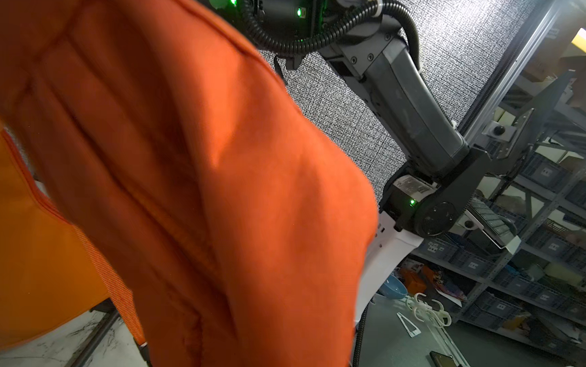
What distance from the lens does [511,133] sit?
579mm

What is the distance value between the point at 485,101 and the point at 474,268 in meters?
2.038

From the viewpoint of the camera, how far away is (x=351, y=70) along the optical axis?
0.232m

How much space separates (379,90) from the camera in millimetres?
249

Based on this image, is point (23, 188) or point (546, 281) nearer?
point (23, 188)

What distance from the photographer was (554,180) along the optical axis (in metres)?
1.788

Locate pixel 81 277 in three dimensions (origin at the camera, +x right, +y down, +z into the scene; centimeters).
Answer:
(-31.3, 13.0, 32.4)

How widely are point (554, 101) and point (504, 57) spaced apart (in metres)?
0.172

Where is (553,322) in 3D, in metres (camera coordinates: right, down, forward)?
(2.588, 1.293, 2.285)

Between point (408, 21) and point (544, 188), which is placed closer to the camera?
point (408, 21)

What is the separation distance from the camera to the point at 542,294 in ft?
7.063

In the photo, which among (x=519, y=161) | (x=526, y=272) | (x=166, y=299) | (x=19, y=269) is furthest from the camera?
(x=526, y=272)

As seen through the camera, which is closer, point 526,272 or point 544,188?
point 544,188

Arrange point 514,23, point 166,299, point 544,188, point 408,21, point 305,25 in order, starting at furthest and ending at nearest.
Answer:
point 544,188, point 514,23, point 408,21, point 305,25, point 166,299

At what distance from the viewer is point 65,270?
0.308 metres

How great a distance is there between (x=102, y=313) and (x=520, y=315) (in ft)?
11.005

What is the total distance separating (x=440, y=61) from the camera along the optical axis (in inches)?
22.59

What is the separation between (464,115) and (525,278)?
94.36 inches

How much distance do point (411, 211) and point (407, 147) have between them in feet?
0.263

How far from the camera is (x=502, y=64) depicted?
0.580 meters

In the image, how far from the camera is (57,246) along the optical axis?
301 mm

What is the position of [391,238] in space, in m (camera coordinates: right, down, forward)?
(0.142, 0.075, 0.329)

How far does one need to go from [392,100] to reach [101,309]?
530 mm
